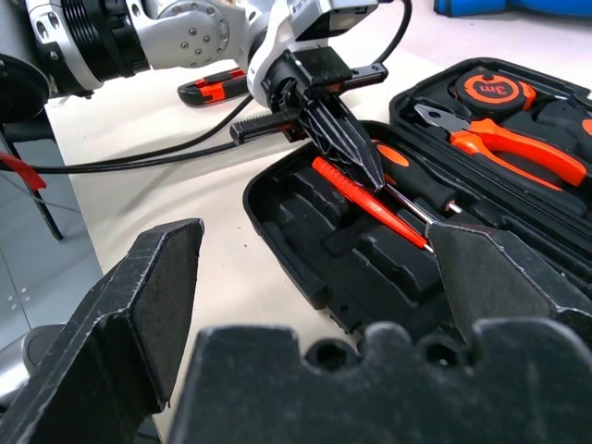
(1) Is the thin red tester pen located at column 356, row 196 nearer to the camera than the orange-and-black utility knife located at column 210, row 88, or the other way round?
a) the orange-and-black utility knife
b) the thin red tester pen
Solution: b)
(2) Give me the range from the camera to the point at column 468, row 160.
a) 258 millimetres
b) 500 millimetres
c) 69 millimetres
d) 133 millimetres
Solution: a)
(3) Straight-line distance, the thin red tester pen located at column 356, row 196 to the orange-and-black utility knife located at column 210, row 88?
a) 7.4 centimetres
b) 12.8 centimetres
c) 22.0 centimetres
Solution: c)
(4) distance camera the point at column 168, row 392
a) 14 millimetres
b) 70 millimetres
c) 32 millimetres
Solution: b)
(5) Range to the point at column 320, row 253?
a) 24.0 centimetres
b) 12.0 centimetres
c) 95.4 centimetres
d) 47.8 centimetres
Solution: a)
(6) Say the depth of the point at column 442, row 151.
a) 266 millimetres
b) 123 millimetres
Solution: a)
